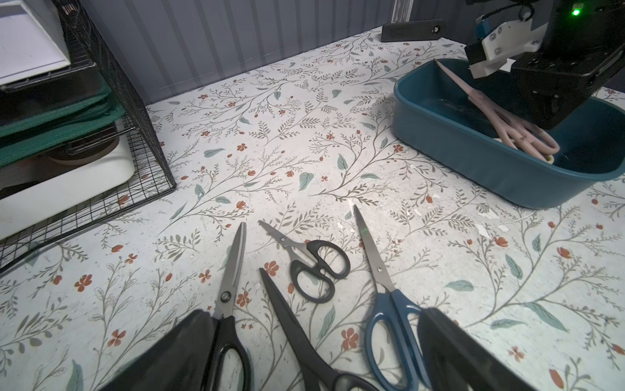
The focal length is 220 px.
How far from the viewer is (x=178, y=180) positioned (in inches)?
12.34

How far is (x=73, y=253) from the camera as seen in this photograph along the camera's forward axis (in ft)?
0.824

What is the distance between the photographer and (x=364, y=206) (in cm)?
26.9

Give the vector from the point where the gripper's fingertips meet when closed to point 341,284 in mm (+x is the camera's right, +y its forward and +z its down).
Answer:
(29, 120, 32)

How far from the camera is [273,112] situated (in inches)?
16.02

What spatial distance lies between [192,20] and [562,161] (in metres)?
0.662

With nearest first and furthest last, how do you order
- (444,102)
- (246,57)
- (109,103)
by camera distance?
(109,103) → (444,102) → (246,57)

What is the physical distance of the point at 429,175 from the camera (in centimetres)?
29.2

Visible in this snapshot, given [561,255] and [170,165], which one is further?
[170,165]

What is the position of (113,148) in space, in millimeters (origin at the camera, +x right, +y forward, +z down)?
(-243, 266, -53)

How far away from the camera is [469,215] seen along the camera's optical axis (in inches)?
9.94

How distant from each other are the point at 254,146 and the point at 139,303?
232mm

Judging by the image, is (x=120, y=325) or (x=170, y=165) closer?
(x=120, y=325)

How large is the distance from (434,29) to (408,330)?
67.7 centimetres

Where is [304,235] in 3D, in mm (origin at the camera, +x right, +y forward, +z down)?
(-9, 250, 44)

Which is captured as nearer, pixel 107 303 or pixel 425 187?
pixel 107 303

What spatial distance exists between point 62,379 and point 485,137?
17.25 inches

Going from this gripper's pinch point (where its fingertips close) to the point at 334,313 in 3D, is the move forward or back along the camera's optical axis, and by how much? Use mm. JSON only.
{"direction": "forward", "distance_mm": 105}

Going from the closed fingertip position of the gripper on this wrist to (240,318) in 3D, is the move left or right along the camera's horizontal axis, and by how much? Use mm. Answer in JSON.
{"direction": "left", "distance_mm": 67}

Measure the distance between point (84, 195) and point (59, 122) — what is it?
91 millimetres

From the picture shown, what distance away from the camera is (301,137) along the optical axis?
358 millimetres

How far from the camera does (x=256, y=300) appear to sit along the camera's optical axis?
0.211 m

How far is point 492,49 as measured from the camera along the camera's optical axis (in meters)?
0.278

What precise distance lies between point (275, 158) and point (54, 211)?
0.269 m

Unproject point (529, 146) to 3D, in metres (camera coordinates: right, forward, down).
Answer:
(0.260, 0.262, -0.055)

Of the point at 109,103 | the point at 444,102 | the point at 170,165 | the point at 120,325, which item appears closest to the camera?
the point at 120,325

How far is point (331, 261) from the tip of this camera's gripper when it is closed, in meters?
0.137
